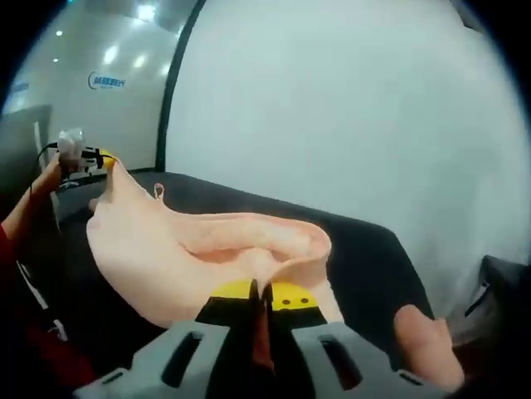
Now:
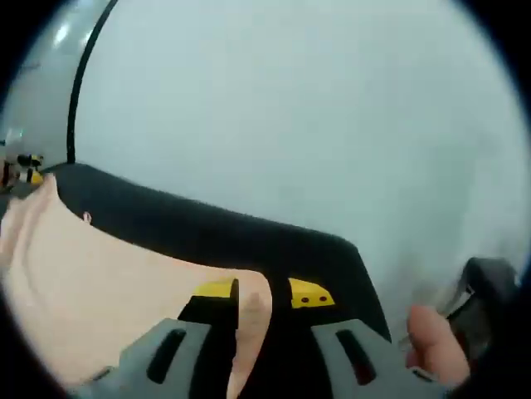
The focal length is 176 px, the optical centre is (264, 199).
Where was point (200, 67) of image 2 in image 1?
[306, 116]
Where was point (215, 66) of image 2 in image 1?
[317, 118]
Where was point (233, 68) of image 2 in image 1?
[329, 122]
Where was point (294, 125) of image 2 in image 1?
[363, 161]
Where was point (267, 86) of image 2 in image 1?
[349, 137]
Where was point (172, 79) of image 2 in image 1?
[285, 119]
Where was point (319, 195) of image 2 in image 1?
[374, 201]
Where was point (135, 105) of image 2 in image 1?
[250, 131]
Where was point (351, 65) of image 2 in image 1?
[394, 126]
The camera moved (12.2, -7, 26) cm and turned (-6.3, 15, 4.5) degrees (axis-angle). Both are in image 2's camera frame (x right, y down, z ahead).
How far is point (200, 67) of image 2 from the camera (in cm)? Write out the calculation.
Same point in image 1: (306, 116)
Lens distortion: too large to triangulate
Depth by eye ≈ 29.5 cm
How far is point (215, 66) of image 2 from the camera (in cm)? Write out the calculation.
Same point in image 1: (317, 118)
Lens distortion: too large to triangulate
Depth by eye ≈ 28.9 cm
